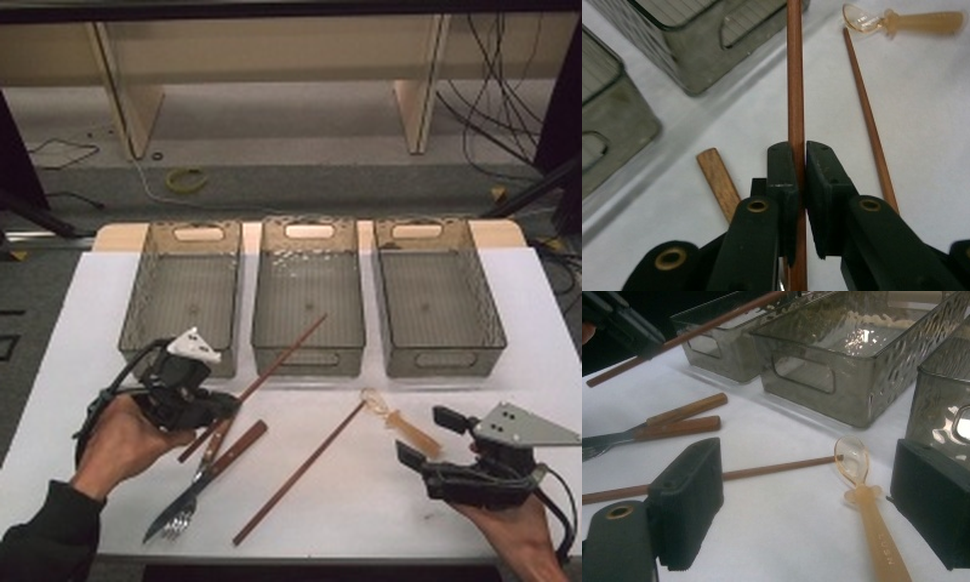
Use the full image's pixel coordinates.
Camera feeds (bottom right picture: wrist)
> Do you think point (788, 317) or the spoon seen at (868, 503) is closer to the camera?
The closer one is the spoon seen at (868, 503).
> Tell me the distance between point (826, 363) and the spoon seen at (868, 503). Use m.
The distance is about 0.127 meters.
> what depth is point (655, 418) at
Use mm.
Depth: 313 millimeters.
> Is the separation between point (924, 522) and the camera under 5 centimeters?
no
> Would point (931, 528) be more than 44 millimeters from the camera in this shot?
yes
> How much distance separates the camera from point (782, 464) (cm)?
24.0 centimeters.
